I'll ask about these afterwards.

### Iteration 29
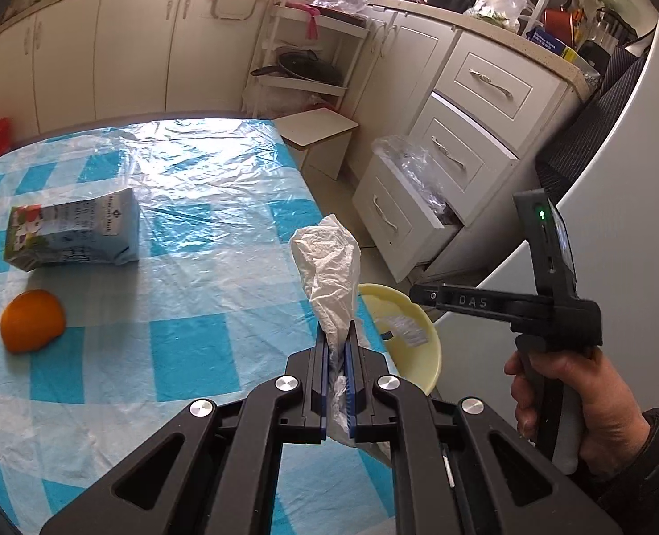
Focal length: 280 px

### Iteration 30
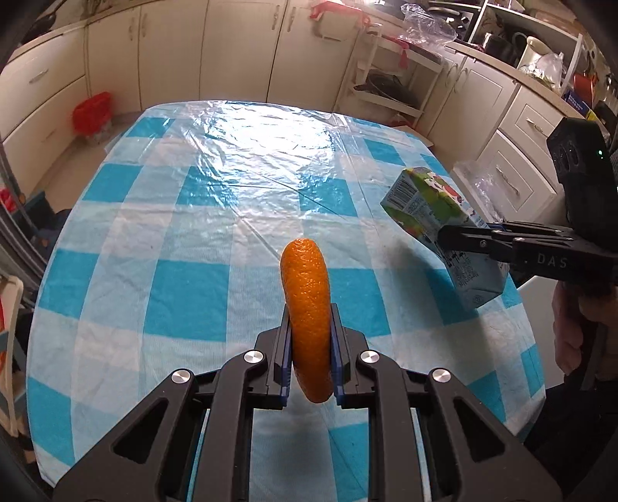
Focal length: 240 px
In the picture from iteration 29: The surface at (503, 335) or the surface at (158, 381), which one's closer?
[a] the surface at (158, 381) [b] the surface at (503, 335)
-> [a]
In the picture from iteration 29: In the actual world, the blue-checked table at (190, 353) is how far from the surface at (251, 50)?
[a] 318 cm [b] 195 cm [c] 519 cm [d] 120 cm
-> [d]
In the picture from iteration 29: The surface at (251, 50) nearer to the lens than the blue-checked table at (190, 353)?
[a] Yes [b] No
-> [b]
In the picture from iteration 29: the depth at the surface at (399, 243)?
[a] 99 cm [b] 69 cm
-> [b]
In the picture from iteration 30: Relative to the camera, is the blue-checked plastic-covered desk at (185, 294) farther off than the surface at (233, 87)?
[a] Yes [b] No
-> [b]
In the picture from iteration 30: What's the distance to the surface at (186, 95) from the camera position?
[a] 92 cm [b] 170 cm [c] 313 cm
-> [a]
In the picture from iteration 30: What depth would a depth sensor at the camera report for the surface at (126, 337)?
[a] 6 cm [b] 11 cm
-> [b]
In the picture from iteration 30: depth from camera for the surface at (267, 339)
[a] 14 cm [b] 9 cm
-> [b]
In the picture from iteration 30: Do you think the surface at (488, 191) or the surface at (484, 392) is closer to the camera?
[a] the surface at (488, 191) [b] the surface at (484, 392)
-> [b]
